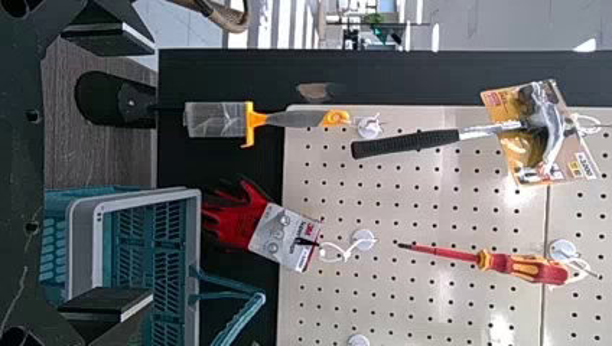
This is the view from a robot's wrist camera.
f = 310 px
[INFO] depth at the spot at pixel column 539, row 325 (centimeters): 43.3
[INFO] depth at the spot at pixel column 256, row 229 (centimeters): 45.2
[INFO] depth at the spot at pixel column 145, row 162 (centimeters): 55.7
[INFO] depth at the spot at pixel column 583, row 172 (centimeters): 33.8
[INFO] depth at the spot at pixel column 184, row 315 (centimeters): 47.7
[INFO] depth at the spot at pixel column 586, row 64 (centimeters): 46.9
